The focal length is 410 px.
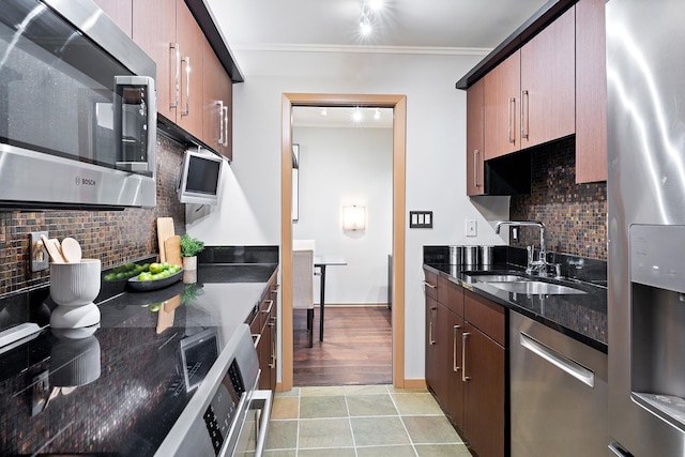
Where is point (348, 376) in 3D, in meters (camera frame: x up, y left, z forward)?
(-1.13, -0.04, 3.12)

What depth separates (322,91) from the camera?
114 inches

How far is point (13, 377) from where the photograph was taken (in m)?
0.88

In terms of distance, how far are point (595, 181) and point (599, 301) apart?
471 millimetres

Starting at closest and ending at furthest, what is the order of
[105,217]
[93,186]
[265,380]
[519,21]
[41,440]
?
[41,440], [93,186], [105,217], [265,380], [519,21]

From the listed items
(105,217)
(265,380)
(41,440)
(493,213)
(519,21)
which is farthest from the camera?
(493,213)

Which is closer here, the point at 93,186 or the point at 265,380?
the point at 93,186

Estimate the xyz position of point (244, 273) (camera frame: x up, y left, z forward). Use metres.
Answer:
(-0.27, 0.58, 2.43)

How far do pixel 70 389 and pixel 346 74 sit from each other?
8.49 ft

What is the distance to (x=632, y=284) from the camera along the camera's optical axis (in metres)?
0.92

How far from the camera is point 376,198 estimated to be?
555cm

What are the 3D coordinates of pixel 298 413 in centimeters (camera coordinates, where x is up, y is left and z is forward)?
(-115, 28, 255)

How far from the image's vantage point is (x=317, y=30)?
264 cm

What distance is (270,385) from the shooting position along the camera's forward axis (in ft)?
7.76

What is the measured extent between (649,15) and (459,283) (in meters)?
1.47

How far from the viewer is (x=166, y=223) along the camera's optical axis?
239 cm

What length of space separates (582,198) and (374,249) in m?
3.49

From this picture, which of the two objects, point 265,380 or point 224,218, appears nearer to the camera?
point 265,380

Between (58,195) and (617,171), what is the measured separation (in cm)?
120

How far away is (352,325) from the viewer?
15.0 feet

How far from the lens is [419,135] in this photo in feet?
9.59

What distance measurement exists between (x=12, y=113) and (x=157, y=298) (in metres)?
1.20
